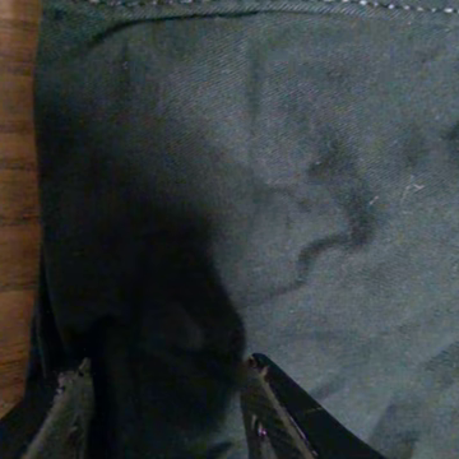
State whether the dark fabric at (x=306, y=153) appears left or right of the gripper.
right
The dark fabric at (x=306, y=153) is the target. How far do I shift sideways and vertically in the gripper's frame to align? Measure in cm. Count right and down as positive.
[4.0, -4.0]
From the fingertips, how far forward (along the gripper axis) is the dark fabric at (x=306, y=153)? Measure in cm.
4.6
